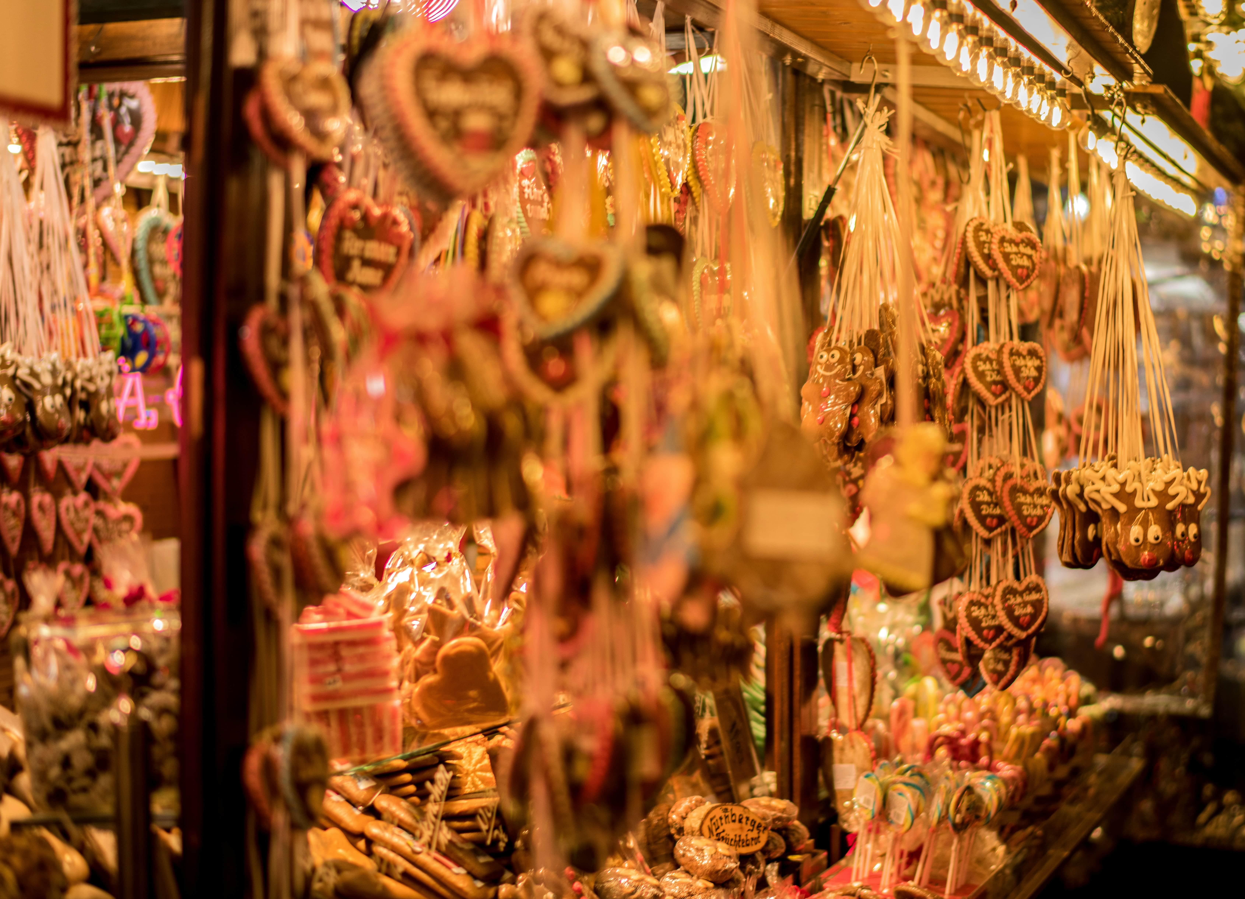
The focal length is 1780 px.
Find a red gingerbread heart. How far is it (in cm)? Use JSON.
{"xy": [362, 243], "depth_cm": 237.6}
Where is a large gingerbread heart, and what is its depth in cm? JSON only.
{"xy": [452, 106], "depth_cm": 209.1}
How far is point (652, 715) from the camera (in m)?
2.226
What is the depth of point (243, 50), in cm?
232.7
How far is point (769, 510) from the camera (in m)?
2.106
